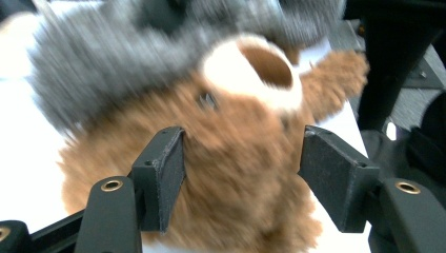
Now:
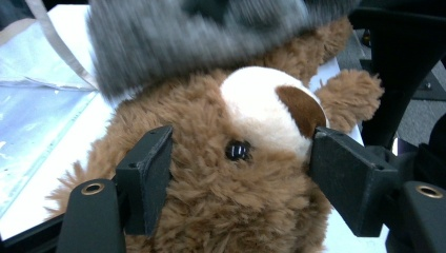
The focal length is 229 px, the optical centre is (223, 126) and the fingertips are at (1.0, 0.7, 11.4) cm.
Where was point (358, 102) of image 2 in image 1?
[345, 74]
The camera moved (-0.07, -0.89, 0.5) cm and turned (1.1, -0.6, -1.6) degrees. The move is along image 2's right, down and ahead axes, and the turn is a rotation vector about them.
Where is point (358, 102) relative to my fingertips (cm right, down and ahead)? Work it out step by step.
Match in image 1: (345, 74)
Lens distortion: small, but there's too little parallax to triangulate reliably
Depth ≈ 14.3 cm
Right of the camera = (x - centre x) · depth / focal length = (358 - 223) · 14.3 / 229 = 8.4 cm
Down from the camera = (y - centre y) · depth / focal length = (102 - 126) · 14.3 / 229 = -1.5 cm
From the fingertips = (right, down, depth) - fingertips = (8.4, -1.5, 14.3) - (1.0, 0.7, 11.4) = (7.4, -2.2, 2.9) cm
If I closed now, would that point be between the fingertips? no
